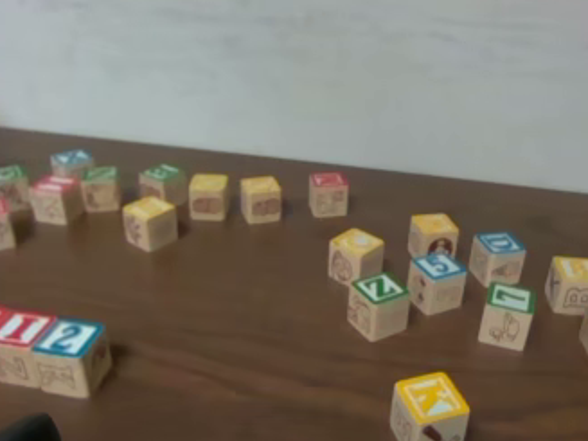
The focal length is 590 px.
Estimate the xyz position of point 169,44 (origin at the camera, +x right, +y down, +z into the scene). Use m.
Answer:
(-0.125, -0.180, 0.620)

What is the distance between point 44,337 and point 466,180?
1.427 ft

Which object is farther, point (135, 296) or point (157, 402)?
point (135, 296)

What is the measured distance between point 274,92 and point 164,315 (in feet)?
0.978

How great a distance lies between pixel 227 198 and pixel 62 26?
0.941 feet

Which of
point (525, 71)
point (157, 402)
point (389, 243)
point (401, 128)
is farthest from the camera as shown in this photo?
point (401, 128)

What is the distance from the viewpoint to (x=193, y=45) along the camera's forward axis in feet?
2.015

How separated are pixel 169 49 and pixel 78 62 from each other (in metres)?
0.108

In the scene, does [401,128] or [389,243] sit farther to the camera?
[401,128]

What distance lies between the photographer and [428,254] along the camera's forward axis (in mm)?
412

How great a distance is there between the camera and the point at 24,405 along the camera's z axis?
331 mm

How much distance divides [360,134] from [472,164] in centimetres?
12.1

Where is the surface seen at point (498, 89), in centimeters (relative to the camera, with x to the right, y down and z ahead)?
(20.0, -12.8, 55.8)

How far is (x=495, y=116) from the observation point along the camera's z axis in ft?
1.873

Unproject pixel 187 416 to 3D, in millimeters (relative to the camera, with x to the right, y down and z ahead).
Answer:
(-58, 108, 323)

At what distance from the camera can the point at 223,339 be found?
38.0 cm

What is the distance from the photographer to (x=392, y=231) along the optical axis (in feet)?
1.658

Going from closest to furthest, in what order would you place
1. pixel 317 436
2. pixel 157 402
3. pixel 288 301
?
pixel 317 436 < pixel 157 402 < pixel 288 301

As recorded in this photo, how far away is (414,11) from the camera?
0.547m

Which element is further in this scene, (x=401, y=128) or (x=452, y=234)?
(x=401, y=128)

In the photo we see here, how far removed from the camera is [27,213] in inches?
20.86

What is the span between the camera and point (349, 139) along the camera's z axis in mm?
619

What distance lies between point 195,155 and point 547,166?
374mm
